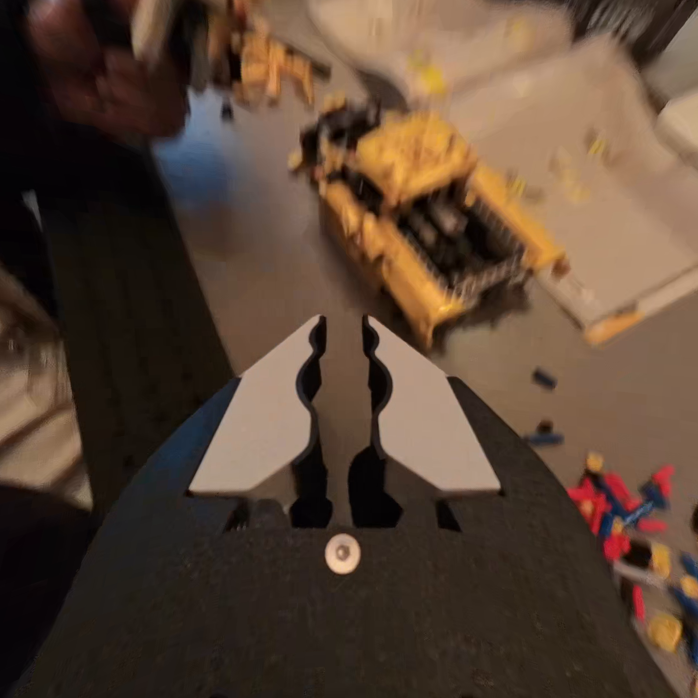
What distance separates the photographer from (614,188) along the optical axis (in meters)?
0.266

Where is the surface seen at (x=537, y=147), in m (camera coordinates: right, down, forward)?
(0.170, -0.182, 0.268)

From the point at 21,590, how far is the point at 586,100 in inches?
20.83

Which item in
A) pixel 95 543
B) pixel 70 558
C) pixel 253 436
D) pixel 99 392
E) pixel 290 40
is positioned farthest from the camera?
pixel 290 40

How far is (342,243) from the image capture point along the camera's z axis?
25.6 cm

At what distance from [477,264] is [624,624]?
0.207 m

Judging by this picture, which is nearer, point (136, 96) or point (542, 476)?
point (542, 476)

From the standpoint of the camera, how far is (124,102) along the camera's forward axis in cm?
21.9

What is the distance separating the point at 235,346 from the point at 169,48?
0.708 feet

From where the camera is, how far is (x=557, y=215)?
0.259m

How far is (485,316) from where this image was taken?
23.4cm

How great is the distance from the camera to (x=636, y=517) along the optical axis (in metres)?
0.181

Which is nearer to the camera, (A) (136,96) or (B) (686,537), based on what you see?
(B) (686,537)

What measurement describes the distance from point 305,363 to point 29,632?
19.9 centimetres

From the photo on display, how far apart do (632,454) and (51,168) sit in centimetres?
50.6

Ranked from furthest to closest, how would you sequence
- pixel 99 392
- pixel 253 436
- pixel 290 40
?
1. pixel 290 40
2. pixel 99 392
3. pixel 253 436

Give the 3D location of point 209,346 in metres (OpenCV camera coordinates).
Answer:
(-0.105, -0.001, 0.222)

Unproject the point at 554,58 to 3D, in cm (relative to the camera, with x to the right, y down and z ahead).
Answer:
(19.5, -27.5, 28.3)

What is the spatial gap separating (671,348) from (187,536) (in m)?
0.317

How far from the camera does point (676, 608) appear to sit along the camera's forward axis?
17.0 centimetres

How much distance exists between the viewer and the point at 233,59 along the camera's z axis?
216 mm

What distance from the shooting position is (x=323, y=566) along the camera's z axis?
0.157ft

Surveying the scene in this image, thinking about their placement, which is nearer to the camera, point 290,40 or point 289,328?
point 289,328
